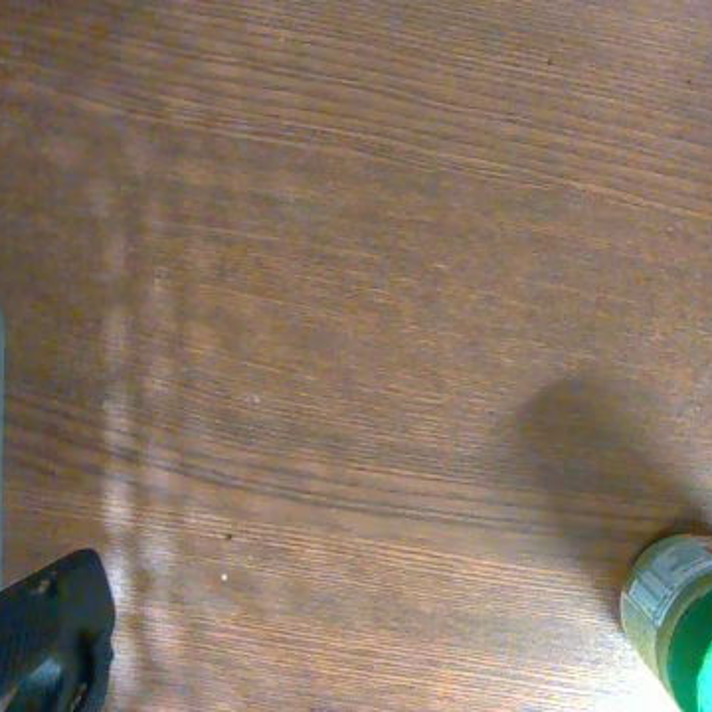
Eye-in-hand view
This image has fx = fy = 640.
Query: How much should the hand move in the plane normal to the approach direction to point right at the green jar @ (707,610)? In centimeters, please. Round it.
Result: right by 10 centimeters; down by 12 centimeters
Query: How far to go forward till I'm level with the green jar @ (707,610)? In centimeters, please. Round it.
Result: 10 centimeters
